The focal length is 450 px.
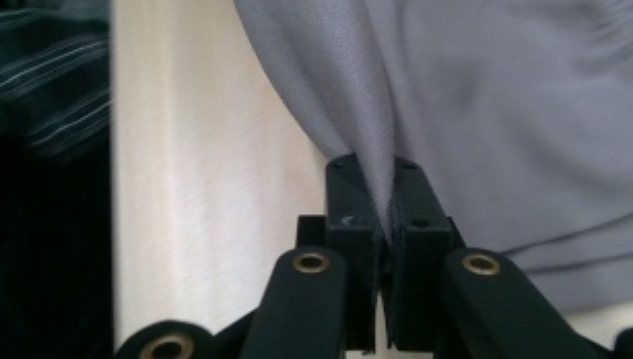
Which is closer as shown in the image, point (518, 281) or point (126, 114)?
point (518, 281)

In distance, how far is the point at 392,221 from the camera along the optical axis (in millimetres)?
85

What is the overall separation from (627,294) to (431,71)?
0.110 meters

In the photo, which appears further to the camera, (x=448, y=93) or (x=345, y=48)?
(x=448, y=93)

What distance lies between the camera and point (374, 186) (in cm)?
9.3

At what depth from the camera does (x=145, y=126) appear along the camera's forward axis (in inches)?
7.48

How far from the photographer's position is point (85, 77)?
0.922 feet

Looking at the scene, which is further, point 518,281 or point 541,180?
point 541,180

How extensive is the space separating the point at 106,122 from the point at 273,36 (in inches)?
7.92

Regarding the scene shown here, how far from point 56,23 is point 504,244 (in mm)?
303

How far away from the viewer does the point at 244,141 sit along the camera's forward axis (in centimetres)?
18.4

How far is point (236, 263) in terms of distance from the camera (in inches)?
6.39

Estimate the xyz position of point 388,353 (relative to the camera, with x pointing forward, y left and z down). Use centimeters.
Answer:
(14.4, -2.3, 5.5)

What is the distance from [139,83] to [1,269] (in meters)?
0.122

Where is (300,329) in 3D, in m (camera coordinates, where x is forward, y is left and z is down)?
(0.057, 0.002, 0.019)

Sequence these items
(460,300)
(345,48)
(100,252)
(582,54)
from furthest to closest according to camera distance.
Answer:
(100,252) > (582,54) > (345,48) > (460,300)

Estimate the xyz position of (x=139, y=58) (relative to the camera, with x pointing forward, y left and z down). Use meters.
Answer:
(0.208, 0.083, -0.056)

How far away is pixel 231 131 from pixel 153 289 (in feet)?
0.225

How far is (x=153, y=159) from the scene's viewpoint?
0.600 ft

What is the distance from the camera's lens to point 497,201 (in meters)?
0.168

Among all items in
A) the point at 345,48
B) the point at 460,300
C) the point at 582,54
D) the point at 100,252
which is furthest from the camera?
the point at 100,252

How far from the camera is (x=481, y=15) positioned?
0.204 meters
